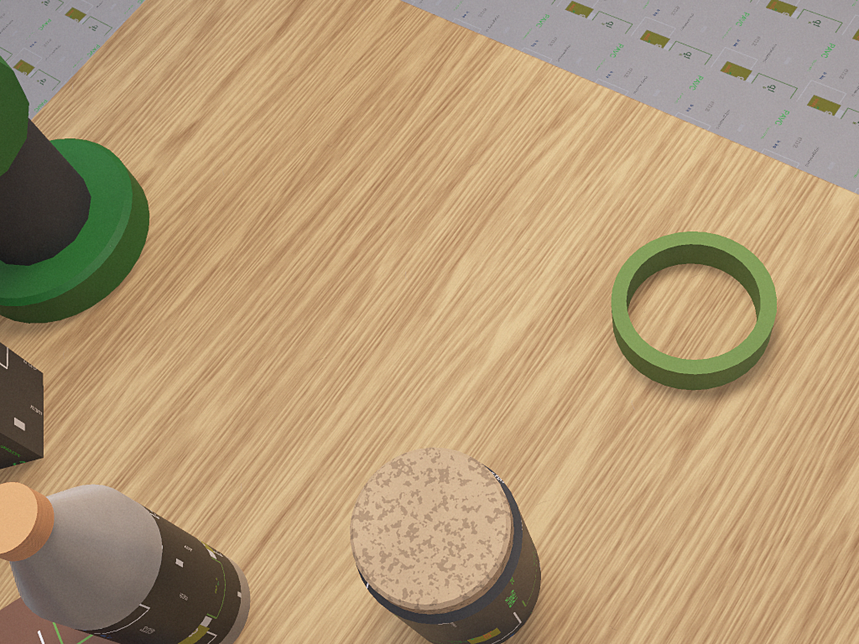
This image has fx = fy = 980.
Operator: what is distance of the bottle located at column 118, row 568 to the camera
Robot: 43.8 centimetres.
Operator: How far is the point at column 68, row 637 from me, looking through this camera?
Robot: 54.6 centimetres.
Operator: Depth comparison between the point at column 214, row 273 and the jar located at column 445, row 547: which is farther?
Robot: The point at column 214, row 273.
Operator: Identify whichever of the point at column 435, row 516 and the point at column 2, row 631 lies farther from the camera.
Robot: The point at column 2, row 631.
